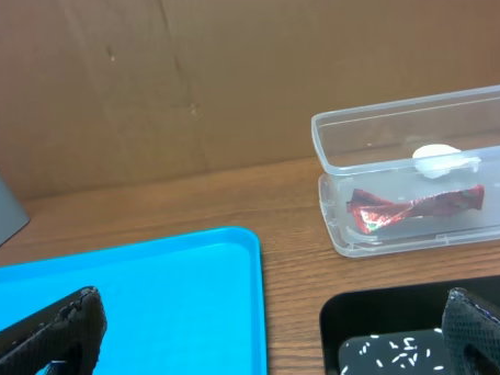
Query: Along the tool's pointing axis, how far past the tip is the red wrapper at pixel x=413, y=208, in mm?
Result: 241 millimeters.
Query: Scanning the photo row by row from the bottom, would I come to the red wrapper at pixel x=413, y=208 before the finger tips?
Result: No.
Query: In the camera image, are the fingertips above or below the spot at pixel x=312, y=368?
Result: Above.
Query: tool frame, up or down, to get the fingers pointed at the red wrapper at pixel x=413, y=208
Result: Down.
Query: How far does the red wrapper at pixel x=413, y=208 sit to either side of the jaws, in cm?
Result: 14.1 centimeters to the right.
